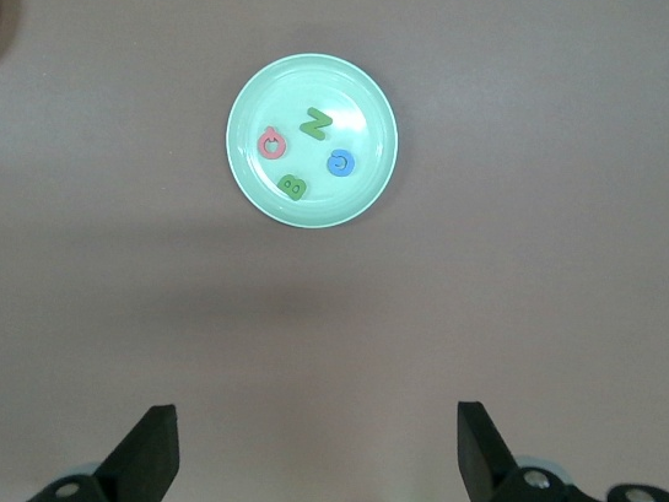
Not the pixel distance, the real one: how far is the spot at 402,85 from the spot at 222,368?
Approximately 426 millimetres
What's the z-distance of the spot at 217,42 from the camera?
Approximately 554 millimetres
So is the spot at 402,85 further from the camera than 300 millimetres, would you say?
Yes
